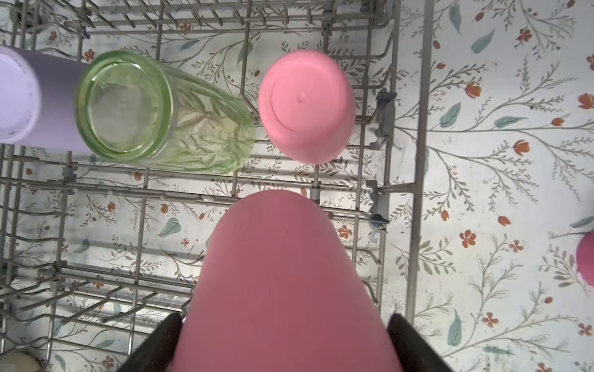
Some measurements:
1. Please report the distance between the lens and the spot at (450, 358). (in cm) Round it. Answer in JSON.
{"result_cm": 29}
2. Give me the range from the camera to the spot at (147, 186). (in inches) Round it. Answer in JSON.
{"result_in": 13}
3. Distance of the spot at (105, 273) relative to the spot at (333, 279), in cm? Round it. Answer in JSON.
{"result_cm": 37}
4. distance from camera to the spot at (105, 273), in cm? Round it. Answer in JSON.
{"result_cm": 33}
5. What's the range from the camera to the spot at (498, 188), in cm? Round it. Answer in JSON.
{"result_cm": 29}
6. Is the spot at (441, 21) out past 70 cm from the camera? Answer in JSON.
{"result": false}
